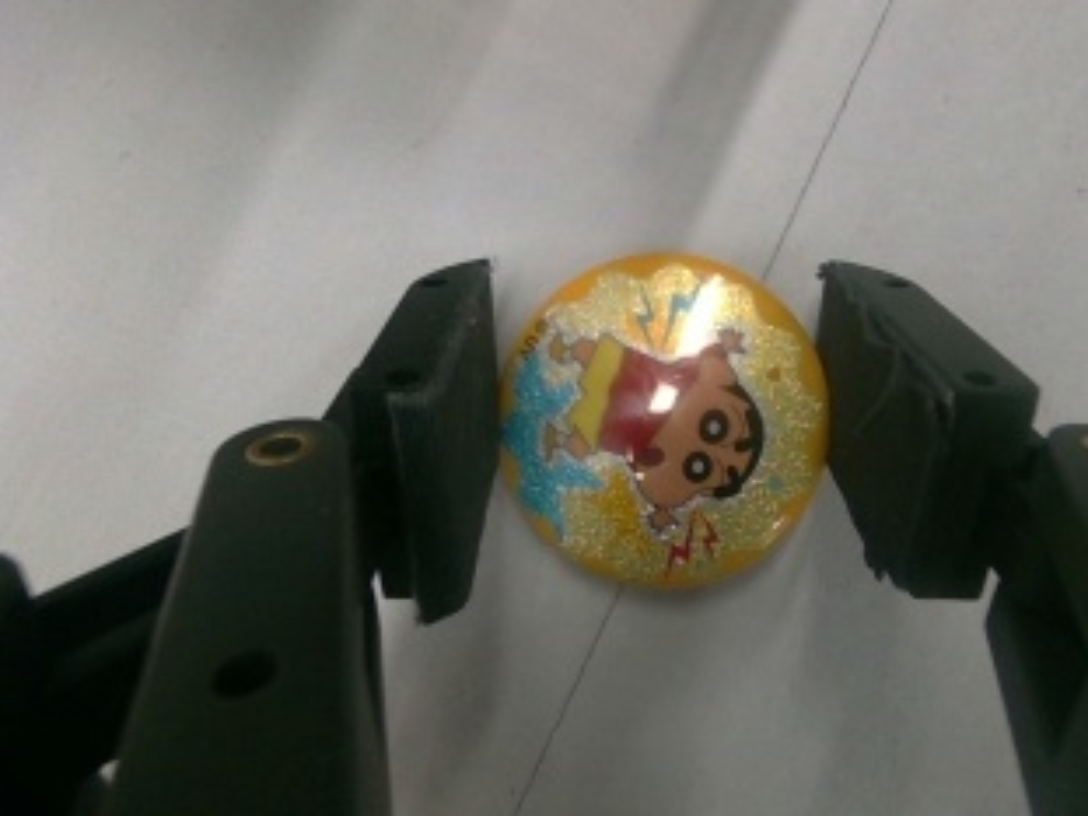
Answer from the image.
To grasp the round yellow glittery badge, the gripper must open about 4.0 cm.
